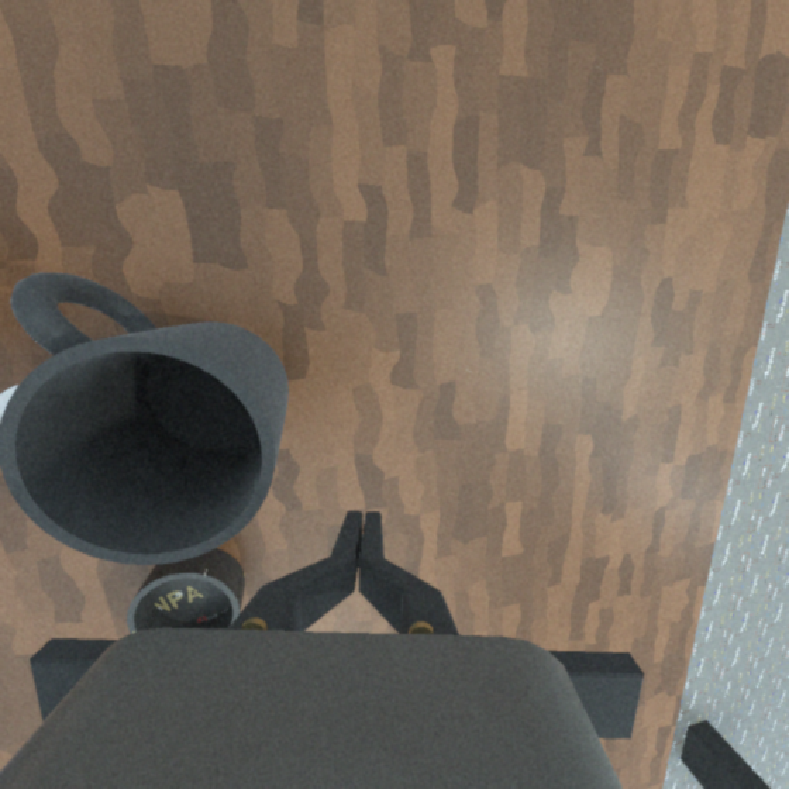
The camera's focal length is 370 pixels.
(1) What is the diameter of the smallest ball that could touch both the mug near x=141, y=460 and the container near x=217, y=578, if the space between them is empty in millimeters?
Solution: Roughly 57 millimeters.
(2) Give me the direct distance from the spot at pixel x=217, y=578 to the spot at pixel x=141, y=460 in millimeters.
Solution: Roughly 80 millimeters.
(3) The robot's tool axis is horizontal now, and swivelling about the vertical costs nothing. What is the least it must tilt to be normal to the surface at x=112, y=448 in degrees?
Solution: Roughly 0 degrees.
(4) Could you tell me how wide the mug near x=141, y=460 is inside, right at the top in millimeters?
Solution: Roughly 64 millimeters.
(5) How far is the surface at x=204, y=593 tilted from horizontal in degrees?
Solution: Roughly 0 degrees.
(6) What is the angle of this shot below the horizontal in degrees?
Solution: Roughly 71 degrees.
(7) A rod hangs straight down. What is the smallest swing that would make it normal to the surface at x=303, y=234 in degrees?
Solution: Roughly 0 degrees.
